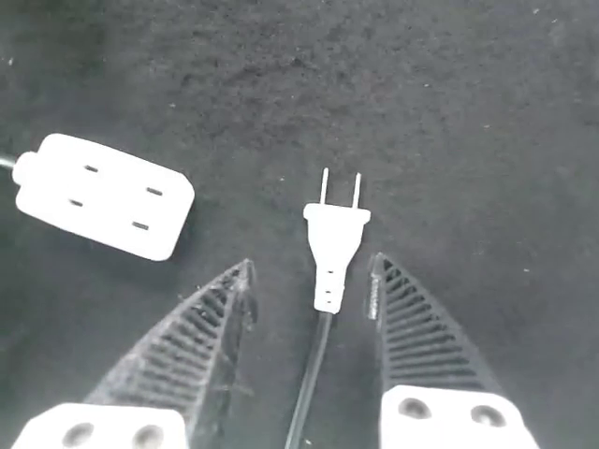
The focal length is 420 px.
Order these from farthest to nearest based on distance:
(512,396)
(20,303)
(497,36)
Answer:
(497,36) → (512,396) → (20,303)

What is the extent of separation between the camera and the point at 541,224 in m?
0.179

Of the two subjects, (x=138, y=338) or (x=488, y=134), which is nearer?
(x=138, y=338)

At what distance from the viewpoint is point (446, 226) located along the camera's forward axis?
17.2 centimetres

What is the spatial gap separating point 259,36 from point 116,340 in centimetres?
12.7

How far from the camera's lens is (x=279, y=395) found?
0.499 ft

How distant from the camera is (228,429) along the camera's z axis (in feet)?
0.486

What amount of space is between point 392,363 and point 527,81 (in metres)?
0.157

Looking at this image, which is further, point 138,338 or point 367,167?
point 367,167

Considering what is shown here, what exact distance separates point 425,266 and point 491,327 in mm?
36

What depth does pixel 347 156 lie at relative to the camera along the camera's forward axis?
170 mm

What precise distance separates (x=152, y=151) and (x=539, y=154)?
161 millimetres

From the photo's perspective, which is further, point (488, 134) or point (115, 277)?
point (488, 134)

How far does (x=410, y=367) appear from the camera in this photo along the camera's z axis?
0.090 m

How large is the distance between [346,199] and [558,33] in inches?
5.11

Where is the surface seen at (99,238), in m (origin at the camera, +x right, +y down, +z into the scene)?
(-0.063, 0.006, 0.138)

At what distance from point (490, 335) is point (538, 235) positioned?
4.7cm

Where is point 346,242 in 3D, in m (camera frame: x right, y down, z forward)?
(0.020, 0.009, 0.159)

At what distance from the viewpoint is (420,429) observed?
0.236 ft

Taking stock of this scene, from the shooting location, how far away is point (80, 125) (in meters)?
0.156

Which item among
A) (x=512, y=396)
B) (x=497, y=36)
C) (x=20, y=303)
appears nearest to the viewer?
(x=20, y=303)

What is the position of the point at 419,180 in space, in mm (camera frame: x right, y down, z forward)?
(51, -16, 173)

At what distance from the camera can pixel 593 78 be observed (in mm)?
195
